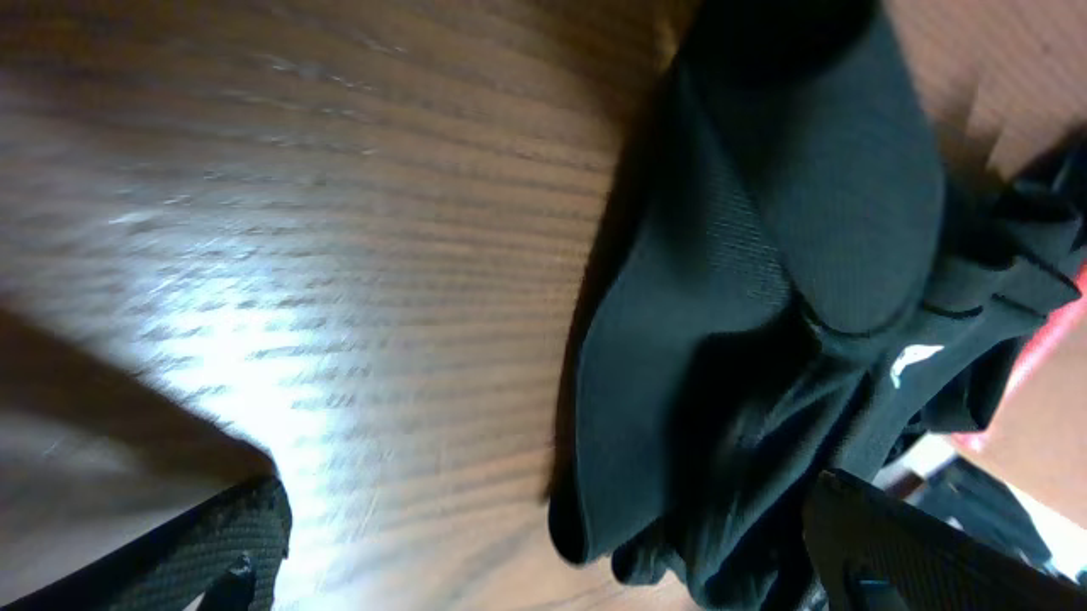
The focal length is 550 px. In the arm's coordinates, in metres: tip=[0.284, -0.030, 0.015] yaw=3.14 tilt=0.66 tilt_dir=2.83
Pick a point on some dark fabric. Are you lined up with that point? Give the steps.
Dark fabric: at (821, 265)
Where the gripper would land if lowered vertically: (457, 397)
Error right in the picture ~ 0.067 m
Error up in the picture ~ 0.025 m
Picture right, in the arm's axes = (cos(yaw), sin(yaw)) = (cos(3.14), sin(3.14)) = (-1.000, 0.002)
Picture up, in the arm's axes = (-sin(yaw), cos(yaw)) = (-0.002, -1.000)
Move = error right * picture right + error up * picture up = 0.067 * (-1.000, 0.002) + 0.025 * (-0.002, -1.000) = (-0.067, -0.025) m
Goal = tip + move = (0.284, -0.030) + (-0.067, -0.025) = (0.217, -0.055) m
Length of the move = sqrt((-0.067)**2 + (-0.025)**2) = 0.072 m
Lined up (within 0.02 m)? 0.072 >= 0.02, so no
